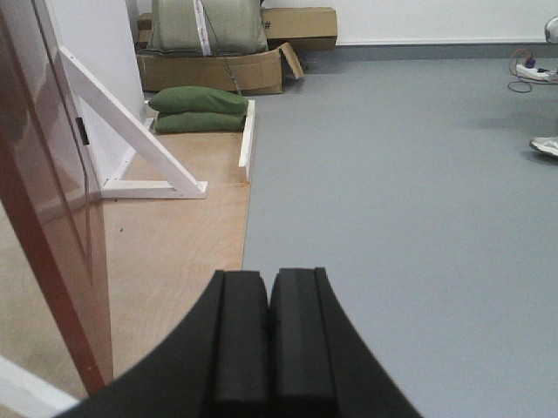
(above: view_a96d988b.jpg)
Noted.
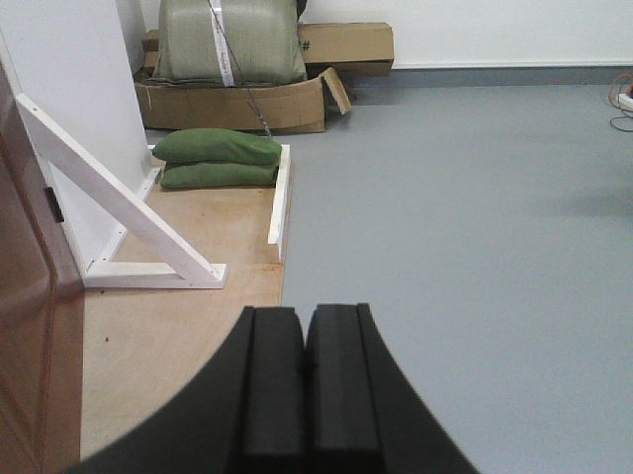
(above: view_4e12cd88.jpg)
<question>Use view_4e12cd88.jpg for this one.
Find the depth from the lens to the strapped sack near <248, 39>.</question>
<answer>The depth is 2.06 m.</answer>
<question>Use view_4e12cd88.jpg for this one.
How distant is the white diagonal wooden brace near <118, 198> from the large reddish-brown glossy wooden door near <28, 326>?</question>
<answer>Straight line: 0.45 m.</answer>
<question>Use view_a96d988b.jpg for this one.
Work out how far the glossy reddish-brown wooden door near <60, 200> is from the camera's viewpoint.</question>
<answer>It's about 0.85 m away.</answer>
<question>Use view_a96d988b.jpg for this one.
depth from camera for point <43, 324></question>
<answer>Estimated at 1.20 m.</answer>
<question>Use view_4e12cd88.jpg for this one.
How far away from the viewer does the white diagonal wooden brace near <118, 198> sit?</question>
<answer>It's about 1.26 m away.</answer>
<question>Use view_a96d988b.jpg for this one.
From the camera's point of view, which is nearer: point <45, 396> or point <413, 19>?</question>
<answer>Point <45, 396>.</answer>
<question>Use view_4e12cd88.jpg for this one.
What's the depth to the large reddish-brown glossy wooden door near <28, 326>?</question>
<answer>Depth: 0.88 m.</answer>
